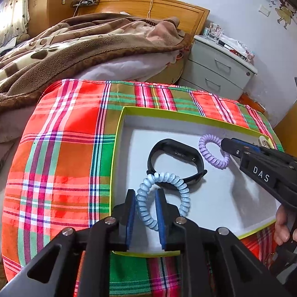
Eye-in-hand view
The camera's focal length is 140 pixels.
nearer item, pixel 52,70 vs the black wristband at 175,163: The black wristband at 175,163
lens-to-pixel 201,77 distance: 0.72m
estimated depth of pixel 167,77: 0.67m
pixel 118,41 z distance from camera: 0.37m
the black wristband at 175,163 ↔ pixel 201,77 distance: 0.77m
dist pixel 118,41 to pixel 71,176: 0.46m
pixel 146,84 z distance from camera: 0.25m
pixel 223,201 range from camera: 0.15m
